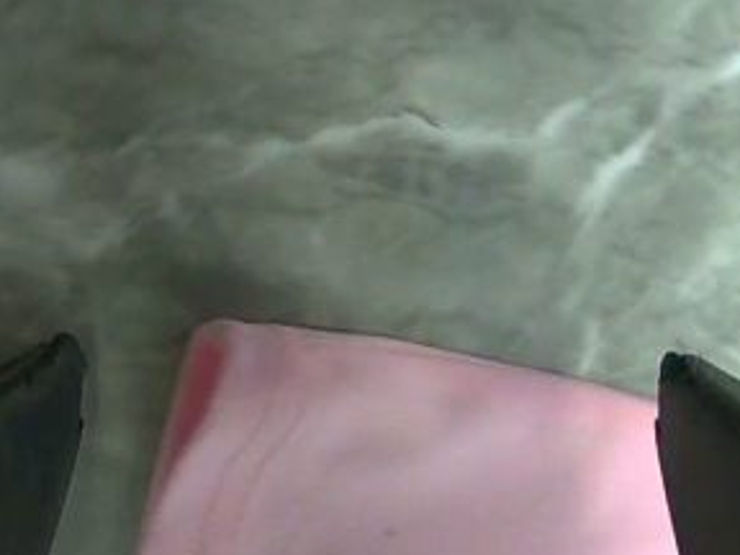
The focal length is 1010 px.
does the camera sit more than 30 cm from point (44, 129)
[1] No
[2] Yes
[1] No
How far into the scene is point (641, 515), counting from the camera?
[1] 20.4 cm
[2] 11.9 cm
[1] 20.4 cm
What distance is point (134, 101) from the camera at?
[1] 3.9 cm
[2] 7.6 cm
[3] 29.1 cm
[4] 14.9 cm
[4] 14.9 cm
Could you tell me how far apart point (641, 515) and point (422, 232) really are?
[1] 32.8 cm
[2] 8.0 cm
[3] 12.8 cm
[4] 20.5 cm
[2] 8.0 cm
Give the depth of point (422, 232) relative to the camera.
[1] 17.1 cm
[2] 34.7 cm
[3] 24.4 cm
[1] 17.1 cm
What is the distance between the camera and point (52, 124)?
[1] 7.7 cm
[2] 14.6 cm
[2] 14.6 cm
